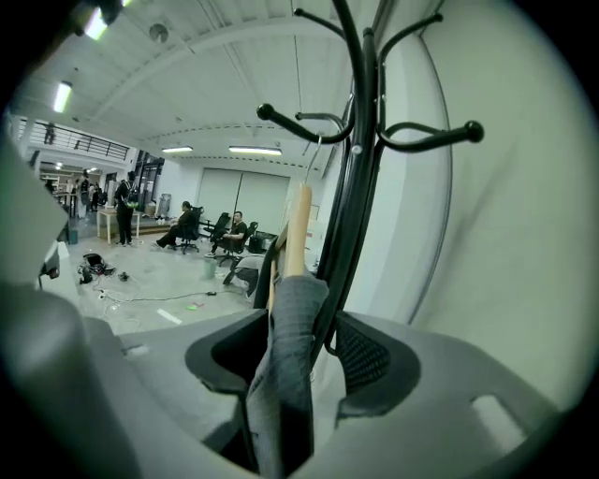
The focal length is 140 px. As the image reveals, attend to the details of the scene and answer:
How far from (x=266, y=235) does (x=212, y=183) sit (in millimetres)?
2548

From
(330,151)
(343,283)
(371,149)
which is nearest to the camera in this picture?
(371,149)

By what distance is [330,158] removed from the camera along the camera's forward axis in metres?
2.88

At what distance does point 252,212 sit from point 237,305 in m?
3.13

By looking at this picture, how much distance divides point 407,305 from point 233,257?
3.31m

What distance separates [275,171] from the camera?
4.01 m

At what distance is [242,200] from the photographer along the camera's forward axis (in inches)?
165.02

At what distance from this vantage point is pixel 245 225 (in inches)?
121.78

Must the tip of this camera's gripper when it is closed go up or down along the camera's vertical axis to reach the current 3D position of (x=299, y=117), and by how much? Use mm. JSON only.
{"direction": "up", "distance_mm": 351}

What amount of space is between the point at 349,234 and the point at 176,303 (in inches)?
84.06

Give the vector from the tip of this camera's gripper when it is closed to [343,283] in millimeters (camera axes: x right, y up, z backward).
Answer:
(62, -4, -67)

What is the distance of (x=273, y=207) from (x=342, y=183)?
4.21m

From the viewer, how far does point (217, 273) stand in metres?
2.36

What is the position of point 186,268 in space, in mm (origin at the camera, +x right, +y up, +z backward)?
(-2142, -539, -2210)

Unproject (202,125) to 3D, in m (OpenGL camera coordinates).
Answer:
(-2.124, 2.462, -2.196)

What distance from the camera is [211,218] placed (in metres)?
4.28

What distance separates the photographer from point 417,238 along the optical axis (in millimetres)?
348

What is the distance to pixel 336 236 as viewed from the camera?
0.17 meters

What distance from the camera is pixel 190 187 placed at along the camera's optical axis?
4.06m

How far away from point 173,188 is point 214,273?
4.45 meters

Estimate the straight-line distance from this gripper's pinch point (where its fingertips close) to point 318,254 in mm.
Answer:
1906

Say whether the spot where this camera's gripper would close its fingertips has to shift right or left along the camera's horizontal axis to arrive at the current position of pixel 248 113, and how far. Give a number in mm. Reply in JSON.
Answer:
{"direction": "left", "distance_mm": 889}

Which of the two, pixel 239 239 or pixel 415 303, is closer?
pixel 415 303

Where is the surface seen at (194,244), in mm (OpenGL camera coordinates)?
(-2774, -137, -3174)

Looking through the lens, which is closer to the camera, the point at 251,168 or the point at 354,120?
the point at 354,120

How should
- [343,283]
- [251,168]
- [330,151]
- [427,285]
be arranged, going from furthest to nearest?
[251,168]
[330,151]
[427,285]
[343,283]

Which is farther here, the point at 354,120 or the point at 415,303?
the point at 415,303
